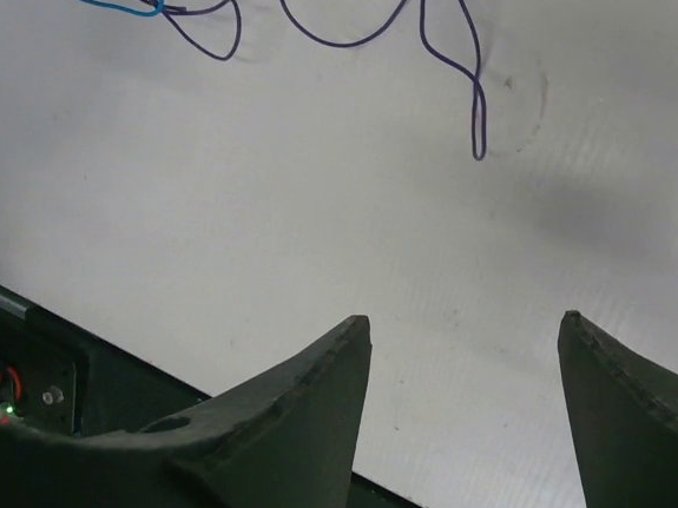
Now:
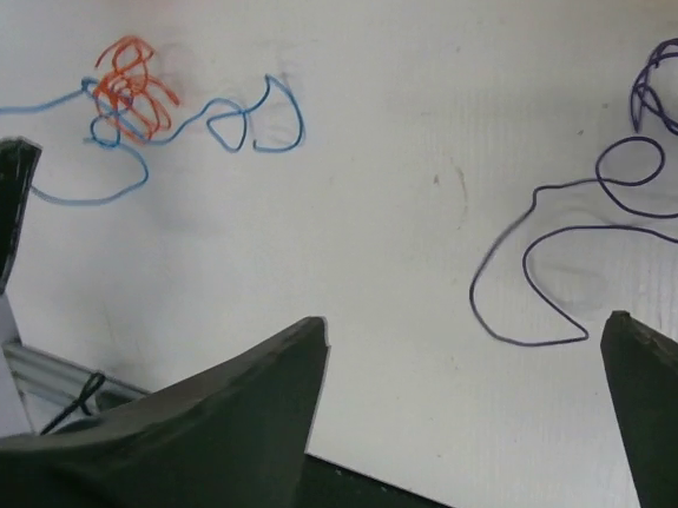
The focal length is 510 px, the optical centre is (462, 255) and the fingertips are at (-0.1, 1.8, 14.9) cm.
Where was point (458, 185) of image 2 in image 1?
[536, 96]
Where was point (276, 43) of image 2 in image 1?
out of view
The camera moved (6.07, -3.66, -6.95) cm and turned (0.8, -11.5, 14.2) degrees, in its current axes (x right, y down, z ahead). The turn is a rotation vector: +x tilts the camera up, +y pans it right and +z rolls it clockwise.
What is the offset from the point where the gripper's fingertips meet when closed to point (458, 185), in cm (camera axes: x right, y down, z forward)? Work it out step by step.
Same point in image 1: (536, 96)
Lens distortion: small
With the camera's turn undone = (536, 96) rotated by (-0.8, 11.5, -14.2) degrees = (600, 70)
Disparity in x = 600 - 458 = 142 px
Pixels from centre = 600 - 462 = 138 px
Depth = (focal length · move right - pixels from centre · move ahead) / disparity = (510 · 6.07 - 138 · (-6.95)) / 142 = (3095.7 - (-959.1)) / 142 = 4054.8 / 142 = 28.6 cm
Right of the camera = (x - centre x) · depth / focal length = (458 - 462) · 28.6 / 510 = -0.2 cm
Down from the camera = (y - centre y) · depth / focal length = (185 - 255) · 28.6 / 510 = -3.9 cm
Offset = (right, down, depth) - fingertips = (-0.2, -3.9, 28.6) - (-0.1, 1.8, 14.9) = (-0.1, -5.7, 13.7) cm
Would the fingertips close on that exact spot? no
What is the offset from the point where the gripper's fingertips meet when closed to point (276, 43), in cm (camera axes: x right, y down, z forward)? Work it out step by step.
Same point in image 1: out of view, so can't triangulate
Estimated depth ≈ 31.4 cm
Right of the camera = (x - centre x) · depth / focal length = (276 - 462) · 31.4 / 510 = -11.5 cm
Down from the camera = (y - centre y) · depth / focal length = (43 - 255) · 31.4 / 510 = -13.1 cm
Offset = (right, down, depth) - fingertips = (-11.5, -13.1, 31.4) - (-0.1, 1.8, 14.9) = (-11.4, -14.9, 16.5) cm
Would the fingertips close on that exact spot? no
